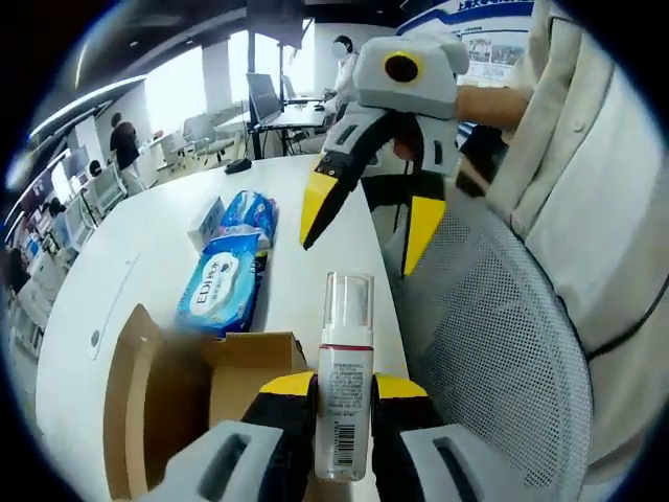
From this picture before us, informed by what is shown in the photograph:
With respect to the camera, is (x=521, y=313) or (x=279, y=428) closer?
(x=279, y=428)

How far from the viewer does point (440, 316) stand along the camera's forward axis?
0.877 feet

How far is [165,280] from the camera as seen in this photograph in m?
0.318

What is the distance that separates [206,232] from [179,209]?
28.0 cm

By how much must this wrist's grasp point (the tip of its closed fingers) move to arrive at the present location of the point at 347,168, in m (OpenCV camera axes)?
(0.004, -0.118, 0.007)

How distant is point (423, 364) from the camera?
0.268 metres

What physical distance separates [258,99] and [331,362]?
0.977 meters

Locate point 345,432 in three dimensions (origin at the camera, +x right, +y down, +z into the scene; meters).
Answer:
(0.000, 0.075, 0.084)

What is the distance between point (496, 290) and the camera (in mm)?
203

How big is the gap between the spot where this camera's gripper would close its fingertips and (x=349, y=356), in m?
0.027

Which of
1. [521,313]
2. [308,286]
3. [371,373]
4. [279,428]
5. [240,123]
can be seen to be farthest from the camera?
[240,123]

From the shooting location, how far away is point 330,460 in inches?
3.11

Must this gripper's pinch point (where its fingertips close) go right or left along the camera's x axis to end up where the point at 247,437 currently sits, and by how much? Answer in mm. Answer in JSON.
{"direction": "left", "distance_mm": 28}

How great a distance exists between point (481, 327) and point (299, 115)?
3.555 ft

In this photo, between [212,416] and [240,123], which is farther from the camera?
[240,123]

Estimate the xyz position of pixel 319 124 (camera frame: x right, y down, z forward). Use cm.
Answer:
(-9.6, -55.6, 69.2)

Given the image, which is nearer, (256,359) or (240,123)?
(256,359)

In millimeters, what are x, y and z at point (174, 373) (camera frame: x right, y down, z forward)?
(-187, 111, 168)

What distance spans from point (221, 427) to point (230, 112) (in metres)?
4.331

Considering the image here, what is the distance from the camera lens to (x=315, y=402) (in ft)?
0.300

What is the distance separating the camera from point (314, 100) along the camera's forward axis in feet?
4.313

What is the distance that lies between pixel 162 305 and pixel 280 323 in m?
0.232

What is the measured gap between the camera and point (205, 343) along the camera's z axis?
0.178 m

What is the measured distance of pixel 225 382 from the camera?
218 millimetres

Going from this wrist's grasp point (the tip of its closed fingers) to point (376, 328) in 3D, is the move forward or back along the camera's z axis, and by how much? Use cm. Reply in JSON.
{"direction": "forward", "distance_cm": 15.5}

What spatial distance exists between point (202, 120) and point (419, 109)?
10.856ft

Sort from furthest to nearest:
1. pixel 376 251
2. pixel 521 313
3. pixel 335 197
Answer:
pixel 376 251 → pixel 521 313 → pixel 335 197
